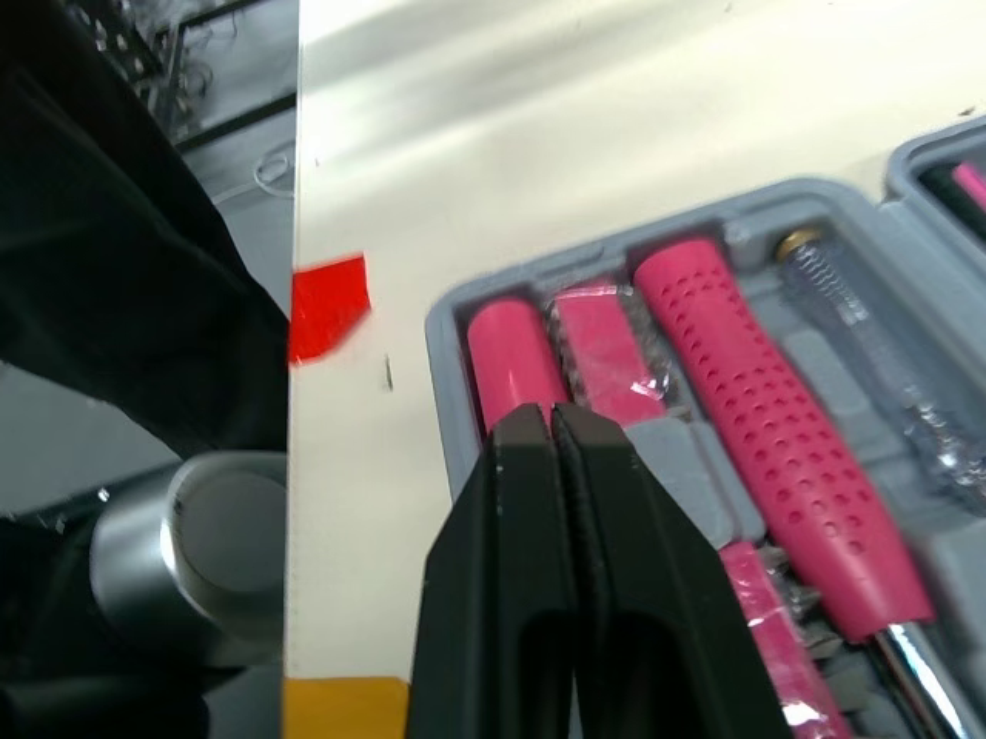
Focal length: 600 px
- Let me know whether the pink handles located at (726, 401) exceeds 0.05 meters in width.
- no
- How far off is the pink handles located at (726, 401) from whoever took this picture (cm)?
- 12.8 centimeters
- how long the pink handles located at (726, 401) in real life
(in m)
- 0.094 meters
